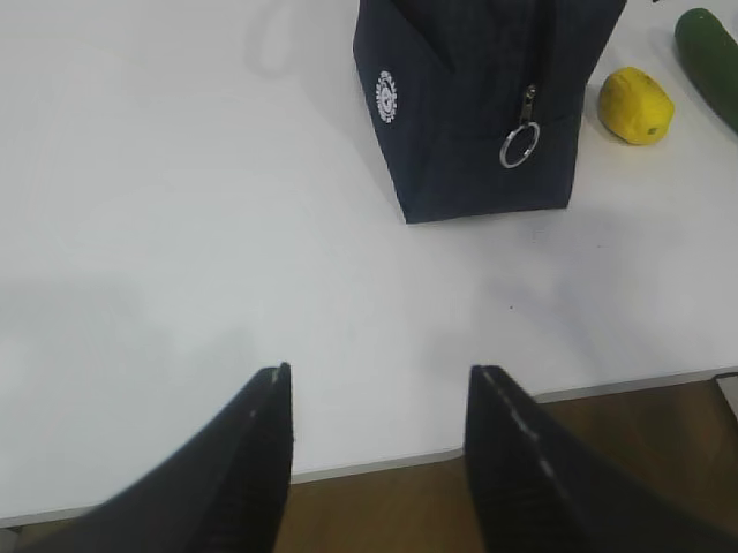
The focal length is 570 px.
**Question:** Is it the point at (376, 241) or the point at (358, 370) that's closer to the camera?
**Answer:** The point at (358, 370)

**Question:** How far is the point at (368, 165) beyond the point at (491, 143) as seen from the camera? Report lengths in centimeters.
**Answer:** ~6.9 cm

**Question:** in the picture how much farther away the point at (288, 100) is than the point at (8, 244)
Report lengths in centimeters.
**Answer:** ~8.7 cm

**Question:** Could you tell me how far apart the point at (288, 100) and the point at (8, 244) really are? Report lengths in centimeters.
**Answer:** ~21.4 cm

